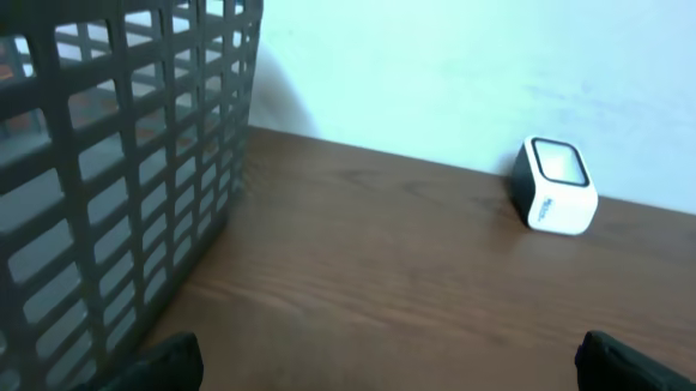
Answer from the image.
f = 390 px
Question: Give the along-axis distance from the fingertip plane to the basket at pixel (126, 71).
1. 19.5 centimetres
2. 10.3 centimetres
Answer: 2

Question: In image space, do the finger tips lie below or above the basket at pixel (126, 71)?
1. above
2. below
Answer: 2

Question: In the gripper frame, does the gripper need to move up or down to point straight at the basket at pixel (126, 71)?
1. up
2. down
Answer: 1

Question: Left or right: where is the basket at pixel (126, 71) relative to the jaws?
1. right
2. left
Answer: 2

